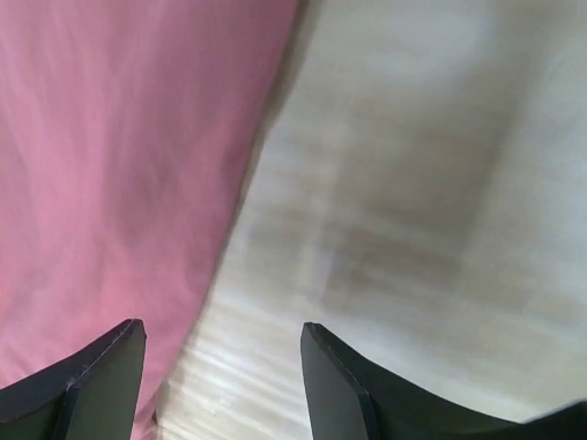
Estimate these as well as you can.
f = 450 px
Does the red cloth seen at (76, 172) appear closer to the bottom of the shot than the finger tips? no
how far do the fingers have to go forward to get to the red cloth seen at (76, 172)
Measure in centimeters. ~6.9 centimeters
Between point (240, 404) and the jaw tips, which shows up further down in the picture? point (240, 404)
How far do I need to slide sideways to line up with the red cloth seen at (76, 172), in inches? left 2.3 inches
